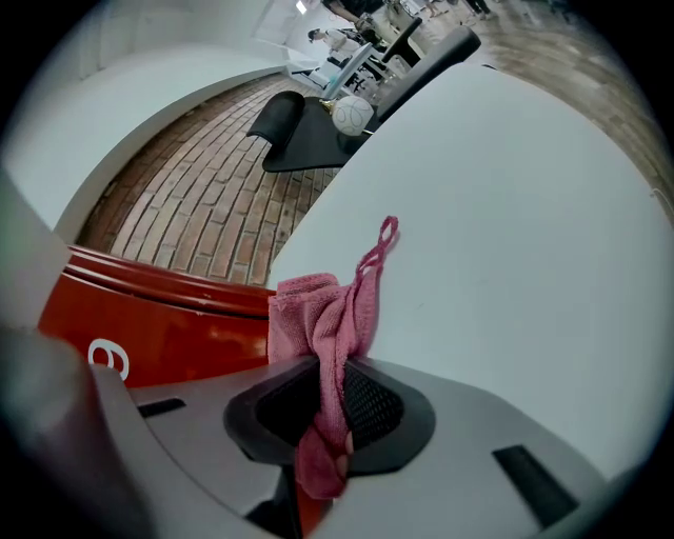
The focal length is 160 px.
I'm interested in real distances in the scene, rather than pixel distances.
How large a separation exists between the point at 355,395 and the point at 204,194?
0.68 metres

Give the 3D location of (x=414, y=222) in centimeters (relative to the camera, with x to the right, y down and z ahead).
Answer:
(5.0, -3.3, 9.2)

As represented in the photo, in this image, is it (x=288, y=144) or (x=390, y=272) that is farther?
(x=288, y=144)

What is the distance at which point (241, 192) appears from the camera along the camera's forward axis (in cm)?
51.4

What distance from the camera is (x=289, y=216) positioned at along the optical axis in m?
0.60

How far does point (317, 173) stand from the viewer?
0.80 m

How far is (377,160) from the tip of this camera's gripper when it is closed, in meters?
0.18

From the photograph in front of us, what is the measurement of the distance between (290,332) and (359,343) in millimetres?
49

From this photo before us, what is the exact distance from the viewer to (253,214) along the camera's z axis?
0.52 meters

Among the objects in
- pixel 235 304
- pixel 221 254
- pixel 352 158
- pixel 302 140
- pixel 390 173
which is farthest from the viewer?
pixel 302 140

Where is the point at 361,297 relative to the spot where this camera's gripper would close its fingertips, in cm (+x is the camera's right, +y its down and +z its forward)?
(2.6, -3.7, 0.3)

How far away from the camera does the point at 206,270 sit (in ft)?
1.26

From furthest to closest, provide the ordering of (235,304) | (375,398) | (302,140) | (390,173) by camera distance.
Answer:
(302,140)
(390,173)
(235,304)
(375,398)

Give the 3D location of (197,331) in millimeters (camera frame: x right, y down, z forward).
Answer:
(-85, 35, 77)

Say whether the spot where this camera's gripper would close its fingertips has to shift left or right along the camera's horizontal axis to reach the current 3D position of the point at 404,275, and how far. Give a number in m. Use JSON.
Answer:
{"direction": "right", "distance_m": 0.049}

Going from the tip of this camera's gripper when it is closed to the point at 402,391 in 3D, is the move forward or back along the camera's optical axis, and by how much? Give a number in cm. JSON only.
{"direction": "back", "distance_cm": 4.9}

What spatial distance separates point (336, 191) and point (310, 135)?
0.56 meters

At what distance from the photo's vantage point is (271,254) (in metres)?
0.51

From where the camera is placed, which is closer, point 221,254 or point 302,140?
point 221,254

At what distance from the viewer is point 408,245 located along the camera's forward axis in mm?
92

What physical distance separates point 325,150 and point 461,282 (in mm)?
640

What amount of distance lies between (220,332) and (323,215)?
186mm

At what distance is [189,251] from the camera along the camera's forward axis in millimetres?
365

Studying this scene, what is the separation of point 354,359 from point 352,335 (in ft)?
0.05

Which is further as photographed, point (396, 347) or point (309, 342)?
point (309, 342)

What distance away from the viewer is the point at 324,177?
824mm

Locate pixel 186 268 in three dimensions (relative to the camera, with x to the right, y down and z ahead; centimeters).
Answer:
(-41.6, -1.7, 35.1)
